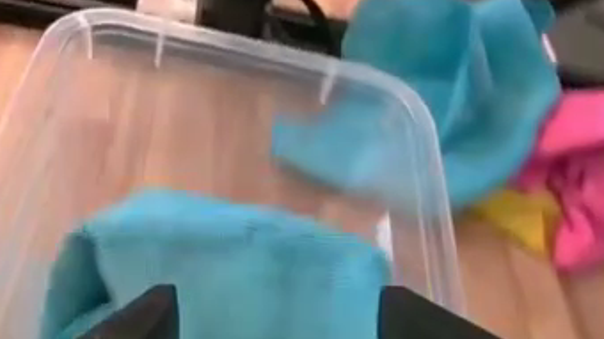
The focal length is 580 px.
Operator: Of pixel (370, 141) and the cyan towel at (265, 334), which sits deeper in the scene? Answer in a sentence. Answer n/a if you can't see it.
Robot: Of pixel (370, 141) and the cyan towel at (265, 334), the more distant from the viewpoint is pixel (370, 141).
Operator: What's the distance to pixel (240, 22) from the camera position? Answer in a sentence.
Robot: The estimated depth of pixel (240, 22) from the camera is 46.3 cm.
